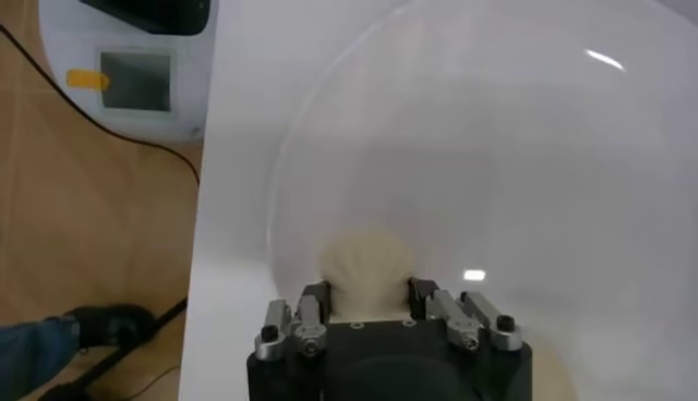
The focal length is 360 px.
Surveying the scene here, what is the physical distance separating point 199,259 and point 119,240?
3.061 ft

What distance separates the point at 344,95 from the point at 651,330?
25.7 cm

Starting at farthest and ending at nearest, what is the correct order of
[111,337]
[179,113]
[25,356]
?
[111,337] > [25,356] > [179,113]

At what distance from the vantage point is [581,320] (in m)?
0.241

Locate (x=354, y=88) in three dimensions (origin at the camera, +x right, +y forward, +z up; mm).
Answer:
(2, 237, 78)

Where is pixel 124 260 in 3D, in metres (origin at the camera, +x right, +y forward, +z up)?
(-0.644, 1.011, -0.153)

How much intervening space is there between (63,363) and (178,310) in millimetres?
310

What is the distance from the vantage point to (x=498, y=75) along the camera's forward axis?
9.36 inches

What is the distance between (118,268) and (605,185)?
1.153m

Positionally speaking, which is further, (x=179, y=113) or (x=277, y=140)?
(x=179, y=113)

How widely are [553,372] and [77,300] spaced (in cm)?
122.0

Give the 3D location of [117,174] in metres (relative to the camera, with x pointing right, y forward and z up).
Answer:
(-0.661, 1.004, 0.091)

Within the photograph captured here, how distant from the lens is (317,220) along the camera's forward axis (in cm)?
24.5

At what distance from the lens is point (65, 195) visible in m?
1.016

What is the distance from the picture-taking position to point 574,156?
0.238 m

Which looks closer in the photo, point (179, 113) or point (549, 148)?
point (549, 148)

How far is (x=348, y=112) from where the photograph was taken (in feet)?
0.785

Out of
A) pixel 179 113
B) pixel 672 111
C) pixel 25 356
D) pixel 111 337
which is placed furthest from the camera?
pixel 111 337

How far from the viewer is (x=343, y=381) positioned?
130 mm

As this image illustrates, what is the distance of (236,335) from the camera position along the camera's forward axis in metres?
0.257

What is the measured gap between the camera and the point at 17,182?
3.358 feet

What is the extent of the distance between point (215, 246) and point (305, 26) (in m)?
0.170
